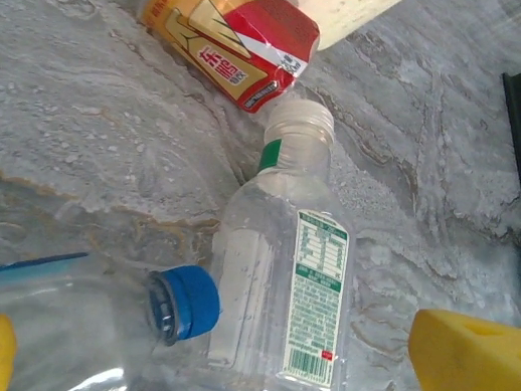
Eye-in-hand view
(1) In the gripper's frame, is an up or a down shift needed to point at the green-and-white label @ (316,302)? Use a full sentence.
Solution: For pointing at the green-and-white label @ (316,302), the required vertical shift in the gripper's own frame is down.
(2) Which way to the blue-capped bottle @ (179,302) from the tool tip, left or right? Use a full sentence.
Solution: Measured against the claw, the blue-capped bottle @ (179,302) lies left.
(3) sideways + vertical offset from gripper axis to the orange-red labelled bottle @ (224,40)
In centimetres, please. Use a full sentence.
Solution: To center the orange-red labelled bottle @ (224,40) on the tool axis, the gripper moves 0.8 cm right and 5.1 cm up.
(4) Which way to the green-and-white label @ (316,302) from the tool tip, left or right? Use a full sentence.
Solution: Measured against the claw, the green-and-white label @ (316,302) lies right.
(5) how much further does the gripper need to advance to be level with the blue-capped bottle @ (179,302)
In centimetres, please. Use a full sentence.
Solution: In the pointing direction, the distance still to close between the jaws and the blue-capped bottle @ (179,302) is 5.4 cm.
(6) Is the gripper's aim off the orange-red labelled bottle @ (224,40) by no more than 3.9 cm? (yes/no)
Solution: no
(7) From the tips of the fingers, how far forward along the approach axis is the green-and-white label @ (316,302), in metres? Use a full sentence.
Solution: The remaining forward travel before the fingers are even with the green-and-white label @ (316,302) is 0.063 m.
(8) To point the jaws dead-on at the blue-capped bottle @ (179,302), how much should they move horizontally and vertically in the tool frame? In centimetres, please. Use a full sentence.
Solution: To line the gripper up with the blue-capped bottle @ (179,302) in its own frame, it should move 1.2 cm left and 3.9 cm down.
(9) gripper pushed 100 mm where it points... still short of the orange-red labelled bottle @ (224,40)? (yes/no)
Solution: yes
